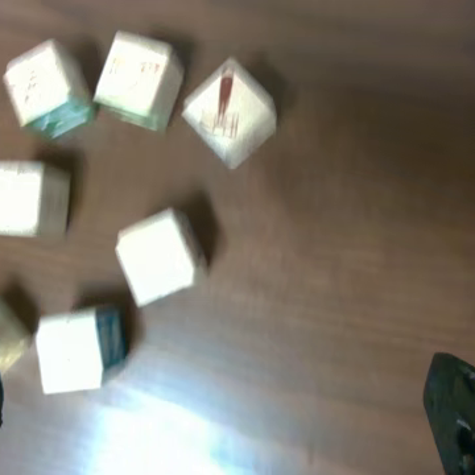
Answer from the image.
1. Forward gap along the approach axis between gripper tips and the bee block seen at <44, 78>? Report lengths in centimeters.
15.1 centimeters
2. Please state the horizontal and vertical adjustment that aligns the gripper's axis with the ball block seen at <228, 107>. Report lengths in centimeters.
0.9 centimeters right, 4.4 centimeters up
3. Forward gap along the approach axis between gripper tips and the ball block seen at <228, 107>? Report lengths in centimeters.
12.4 centimeters
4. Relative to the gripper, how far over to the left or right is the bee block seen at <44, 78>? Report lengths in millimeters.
81 millimeters left
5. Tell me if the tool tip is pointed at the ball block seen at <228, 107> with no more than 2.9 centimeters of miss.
nope
